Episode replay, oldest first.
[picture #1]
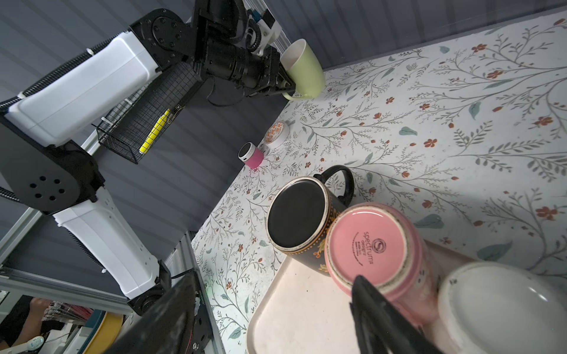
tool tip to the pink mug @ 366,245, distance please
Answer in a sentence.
That's about 0.126 metres.
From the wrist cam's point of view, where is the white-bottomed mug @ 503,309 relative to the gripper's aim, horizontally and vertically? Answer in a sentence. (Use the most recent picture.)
Adjust 0.140 metres to the right and 0.036 metres down.
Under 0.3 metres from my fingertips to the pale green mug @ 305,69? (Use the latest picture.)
No
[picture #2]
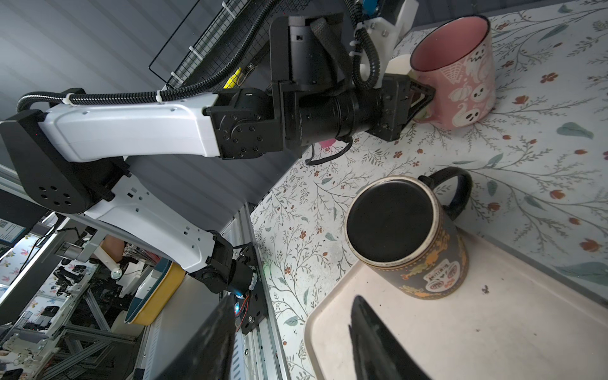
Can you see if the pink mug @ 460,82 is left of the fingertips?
No
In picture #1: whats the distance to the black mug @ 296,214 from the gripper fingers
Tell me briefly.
Around 0.171 metres to the black mug @ 296,214.
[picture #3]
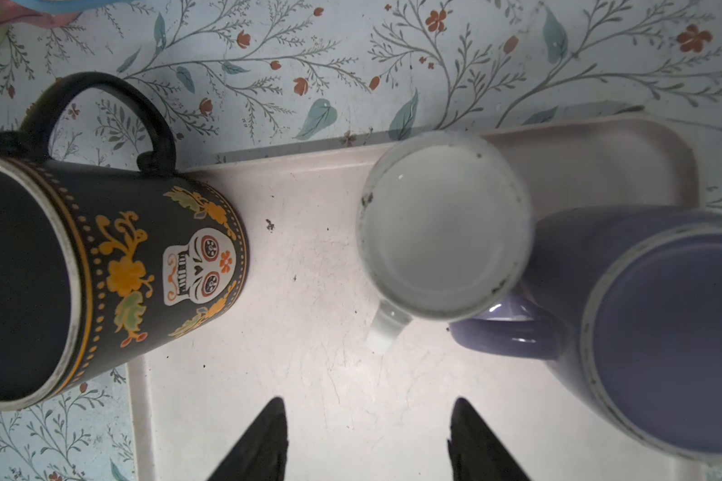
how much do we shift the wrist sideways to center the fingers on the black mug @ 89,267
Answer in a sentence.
I'd say 0.109 metres to the left.
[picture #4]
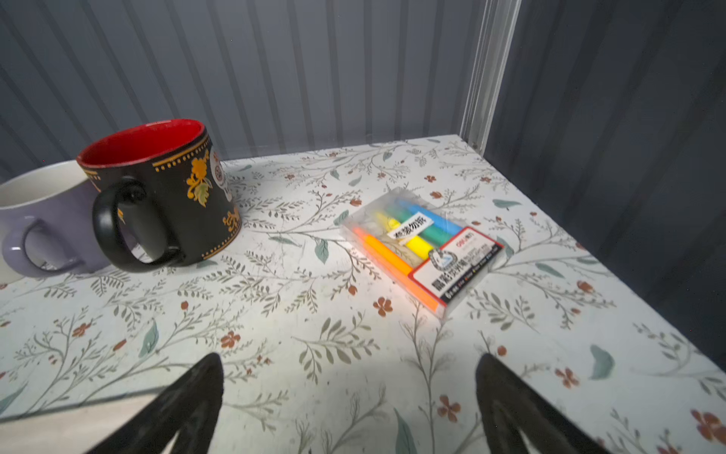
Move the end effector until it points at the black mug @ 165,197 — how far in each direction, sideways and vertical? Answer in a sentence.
Correction is 0.162 metres to the left and 0.003 metres up.
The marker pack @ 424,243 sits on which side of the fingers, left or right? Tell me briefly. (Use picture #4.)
My answer: right.
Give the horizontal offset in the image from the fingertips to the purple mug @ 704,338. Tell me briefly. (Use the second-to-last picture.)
Roughly 0.107 metres to the right.
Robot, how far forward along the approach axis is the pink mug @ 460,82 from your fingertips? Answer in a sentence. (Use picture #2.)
It's 0.248 metres.
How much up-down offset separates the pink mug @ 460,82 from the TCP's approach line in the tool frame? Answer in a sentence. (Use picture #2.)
Nudge it 0.074 metres up.
